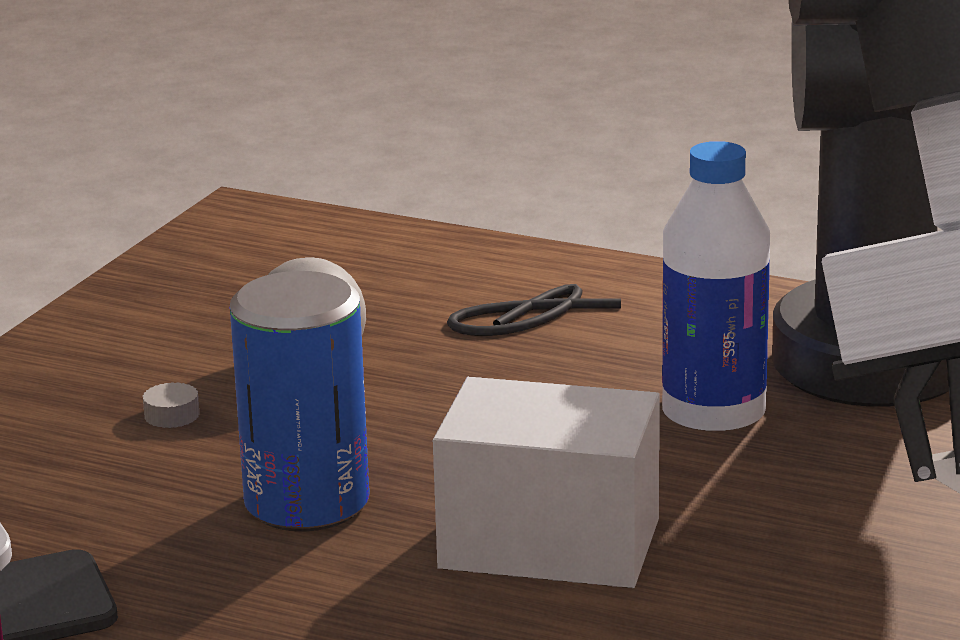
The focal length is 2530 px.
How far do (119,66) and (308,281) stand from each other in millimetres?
2814

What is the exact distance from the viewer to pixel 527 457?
1233 mm

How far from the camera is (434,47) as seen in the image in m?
4.089

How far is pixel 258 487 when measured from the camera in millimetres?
1305

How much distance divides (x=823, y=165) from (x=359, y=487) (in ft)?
1.055

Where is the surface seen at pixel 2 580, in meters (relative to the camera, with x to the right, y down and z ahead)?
(-0.237, 0.129, 1.257)

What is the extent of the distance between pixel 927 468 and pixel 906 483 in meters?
0.442

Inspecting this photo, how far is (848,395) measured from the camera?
141.9cm

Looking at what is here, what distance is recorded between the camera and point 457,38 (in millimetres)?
4128

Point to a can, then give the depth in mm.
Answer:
(300, 399), 1274 mm

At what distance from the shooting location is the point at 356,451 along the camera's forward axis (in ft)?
4.282

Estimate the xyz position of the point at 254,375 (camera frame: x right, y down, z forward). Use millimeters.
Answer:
(-114, 28, 1276)

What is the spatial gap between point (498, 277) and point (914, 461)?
0.710 metres

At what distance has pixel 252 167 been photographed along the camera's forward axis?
362.8 cm

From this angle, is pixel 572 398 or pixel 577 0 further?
pixel 577 0

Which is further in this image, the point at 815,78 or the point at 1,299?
the point at 1,299

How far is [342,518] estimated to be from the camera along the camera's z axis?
131.1 cm

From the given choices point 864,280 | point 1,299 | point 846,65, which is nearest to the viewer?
point 864,280

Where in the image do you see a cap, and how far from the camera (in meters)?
(171, 405), 1.417 meters
